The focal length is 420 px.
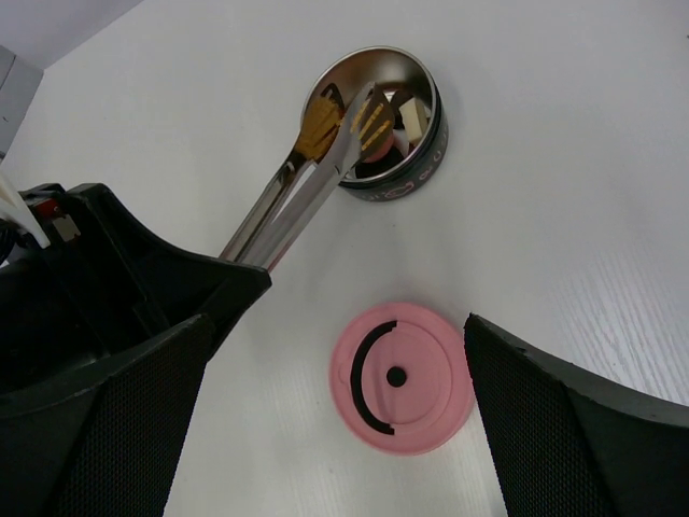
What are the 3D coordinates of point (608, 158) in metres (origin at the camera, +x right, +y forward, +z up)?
(0.203, 0.321, 0.079)

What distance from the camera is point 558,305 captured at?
319 mm

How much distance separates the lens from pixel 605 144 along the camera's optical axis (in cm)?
32.3

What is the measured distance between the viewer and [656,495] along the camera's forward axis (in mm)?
61

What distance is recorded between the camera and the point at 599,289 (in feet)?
1.02

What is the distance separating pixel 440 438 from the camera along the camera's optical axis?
322 mm

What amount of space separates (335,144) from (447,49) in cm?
17.9

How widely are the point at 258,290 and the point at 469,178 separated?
21.4cm

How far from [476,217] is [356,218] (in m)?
0.11

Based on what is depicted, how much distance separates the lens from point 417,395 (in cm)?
33.5

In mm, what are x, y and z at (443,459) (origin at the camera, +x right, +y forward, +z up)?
(79, 334, -157)

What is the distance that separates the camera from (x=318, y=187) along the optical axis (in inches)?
11.33

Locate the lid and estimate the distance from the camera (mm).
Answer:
[401, 377], 342 mm

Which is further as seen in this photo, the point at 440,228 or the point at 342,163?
the point at 440,228

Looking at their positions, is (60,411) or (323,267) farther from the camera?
(323,267)

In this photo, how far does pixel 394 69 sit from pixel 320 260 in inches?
7.19

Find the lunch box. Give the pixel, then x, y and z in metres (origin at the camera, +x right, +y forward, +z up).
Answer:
(401, 178), at (0.046, 0.344, 0.068)

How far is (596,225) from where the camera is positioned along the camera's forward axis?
31.7 centimetres

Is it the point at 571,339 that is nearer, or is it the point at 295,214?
the point at 295,214
